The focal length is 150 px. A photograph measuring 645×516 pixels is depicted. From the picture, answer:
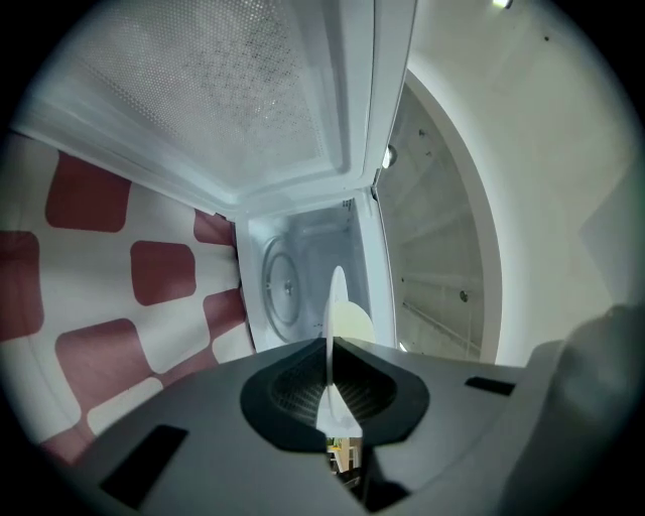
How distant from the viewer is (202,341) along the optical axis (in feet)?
0.516

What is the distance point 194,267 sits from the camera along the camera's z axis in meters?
0.170

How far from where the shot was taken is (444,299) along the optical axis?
3.180 meters

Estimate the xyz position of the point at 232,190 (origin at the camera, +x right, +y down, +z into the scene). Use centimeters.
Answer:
(-12.3, -9.4, 17.5)

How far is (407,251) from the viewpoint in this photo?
495.4 centimetres

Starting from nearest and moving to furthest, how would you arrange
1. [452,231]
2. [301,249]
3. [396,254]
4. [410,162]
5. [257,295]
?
[257,295]
[301,249]
[452,231]
[410,162]
[396,254]

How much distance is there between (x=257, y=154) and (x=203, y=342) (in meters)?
0.239

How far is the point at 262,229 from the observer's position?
0.910ft

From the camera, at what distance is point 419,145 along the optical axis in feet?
8.880

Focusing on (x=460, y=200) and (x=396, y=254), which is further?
(x=396, y=254)

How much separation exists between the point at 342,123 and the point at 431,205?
167.30 inches

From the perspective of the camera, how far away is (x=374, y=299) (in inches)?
8.40

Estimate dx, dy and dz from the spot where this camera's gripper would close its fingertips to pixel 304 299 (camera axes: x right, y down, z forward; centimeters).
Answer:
(-6.8, 6.7, 35.1)

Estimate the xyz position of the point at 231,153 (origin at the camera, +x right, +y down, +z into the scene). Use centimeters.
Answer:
(-9.1, -10.6, 11.8)

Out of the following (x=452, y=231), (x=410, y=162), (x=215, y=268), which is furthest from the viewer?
(x=410, y=162)

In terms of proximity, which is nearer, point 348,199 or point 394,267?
point 348,199

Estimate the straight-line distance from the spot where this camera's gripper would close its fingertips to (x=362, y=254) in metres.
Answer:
0.140

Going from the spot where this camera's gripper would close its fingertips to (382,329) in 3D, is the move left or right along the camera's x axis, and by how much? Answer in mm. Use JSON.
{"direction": "right", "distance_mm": 80}

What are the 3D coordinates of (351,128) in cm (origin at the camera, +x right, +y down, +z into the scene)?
(2.3, -11.1, 10.3)

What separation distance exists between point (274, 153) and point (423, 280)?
510.5 centimetres

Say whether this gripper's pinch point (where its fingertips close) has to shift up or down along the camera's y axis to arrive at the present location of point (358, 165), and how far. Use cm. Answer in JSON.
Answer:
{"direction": "up", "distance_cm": 16.1}

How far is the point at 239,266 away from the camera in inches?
9.51

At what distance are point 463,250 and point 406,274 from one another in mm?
2762

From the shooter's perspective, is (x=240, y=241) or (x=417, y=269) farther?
(x=417, y=269)

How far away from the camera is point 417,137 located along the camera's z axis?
263.6cm

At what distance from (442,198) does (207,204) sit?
157.28 inches

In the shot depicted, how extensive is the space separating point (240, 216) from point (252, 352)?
0.251 meters
